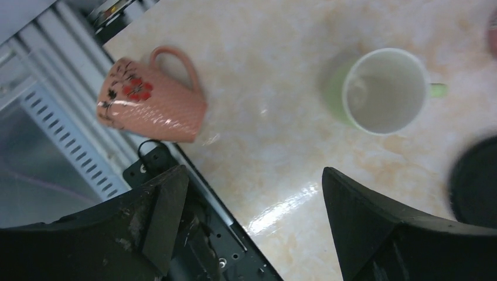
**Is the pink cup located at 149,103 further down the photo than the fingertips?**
no

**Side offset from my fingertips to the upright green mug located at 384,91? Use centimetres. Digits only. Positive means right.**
16.1

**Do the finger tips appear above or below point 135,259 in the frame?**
above

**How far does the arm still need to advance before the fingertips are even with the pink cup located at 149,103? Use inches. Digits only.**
4.5

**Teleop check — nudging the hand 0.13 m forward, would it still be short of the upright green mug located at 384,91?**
yes

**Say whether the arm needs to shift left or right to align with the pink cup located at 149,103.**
left

